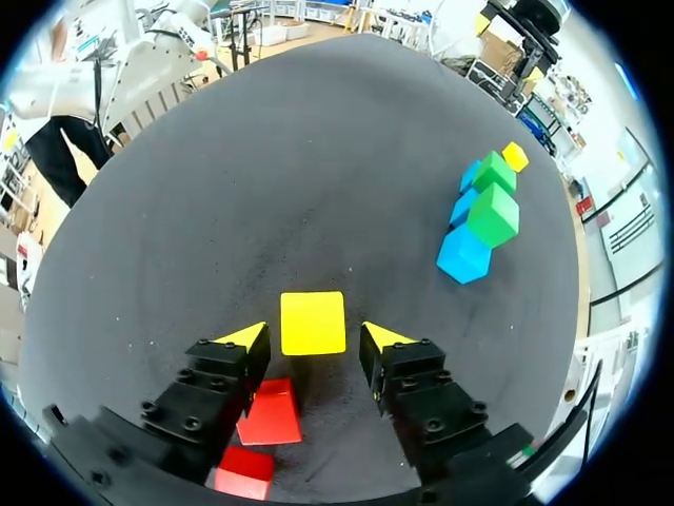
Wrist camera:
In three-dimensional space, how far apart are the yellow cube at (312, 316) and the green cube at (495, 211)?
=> roughly 125 mm
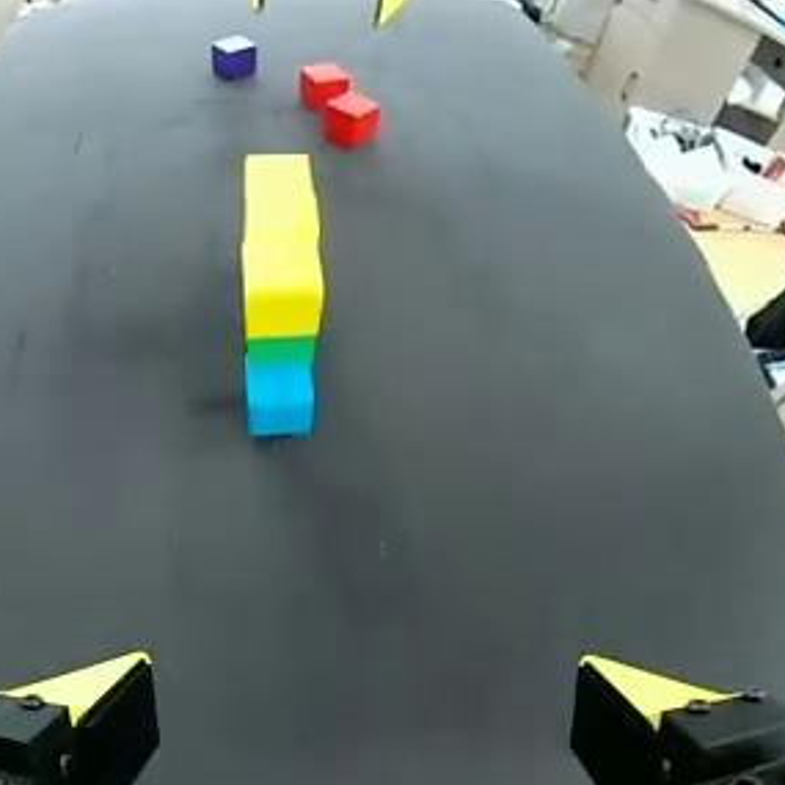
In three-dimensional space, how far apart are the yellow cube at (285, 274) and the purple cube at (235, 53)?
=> roughly 351 mm
